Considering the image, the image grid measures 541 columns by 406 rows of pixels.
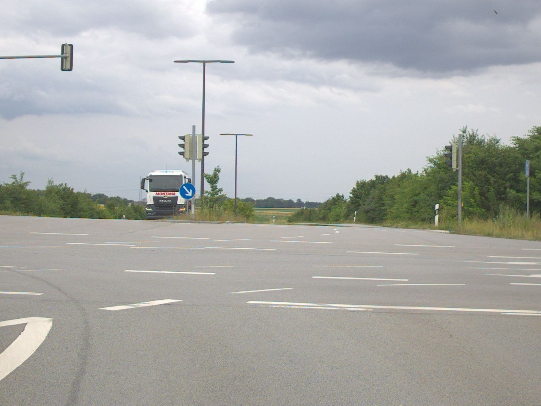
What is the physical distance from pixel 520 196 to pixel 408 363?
38497 mm

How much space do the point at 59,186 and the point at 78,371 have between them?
67565mm

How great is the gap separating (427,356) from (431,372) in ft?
3.11

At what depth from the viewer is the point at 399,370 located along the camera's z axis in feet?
31.5

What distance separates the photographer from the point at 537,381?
30.4ft

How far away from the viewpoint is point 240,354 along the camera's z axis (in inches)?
400

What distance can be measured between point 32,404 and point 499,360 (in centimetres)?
442

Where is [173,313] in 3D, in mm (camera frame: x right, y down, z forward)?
(-1079, 1226, 12965)

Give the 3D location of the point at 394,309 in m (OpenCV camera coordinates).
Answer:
(1.49, 1.27, 13.93)

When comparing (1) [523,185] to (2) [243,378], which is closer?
(2) [243,378]

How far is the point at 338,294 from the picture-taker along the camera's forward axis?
51.2 ft

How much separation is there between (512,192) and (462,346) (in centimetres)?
3827

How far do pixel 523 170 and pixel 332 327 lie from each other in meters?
37.4

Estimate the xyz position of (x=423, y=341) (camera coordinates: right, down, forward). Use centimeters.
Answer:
(152, 137, 1154)

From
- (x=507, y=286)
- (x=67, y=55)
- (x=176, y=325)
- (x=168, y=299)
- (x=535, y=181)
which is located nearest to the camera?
(x=176, y=325)

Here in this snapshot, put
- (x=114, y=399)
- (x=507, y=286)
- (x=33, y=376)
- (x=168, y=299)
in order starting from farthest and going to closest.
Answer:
(x=507, y=286) > (x=168, y=299) > (x=33, y=376) > (x=114, y=399)

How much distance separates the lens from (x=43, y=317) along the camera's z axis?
1219 cm

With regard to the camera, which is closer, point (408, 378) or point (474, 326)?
point (408, 378)

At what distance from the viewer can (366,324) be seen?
12585 mm

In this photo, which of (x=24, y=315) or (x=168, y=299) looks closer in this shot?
(x=24, y=315)

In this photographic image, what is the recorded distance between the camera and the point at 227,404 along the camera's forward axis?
26.2 feet

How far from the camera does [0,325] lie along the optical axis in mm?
11406

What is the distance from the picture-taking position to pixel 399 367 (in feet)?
31.9
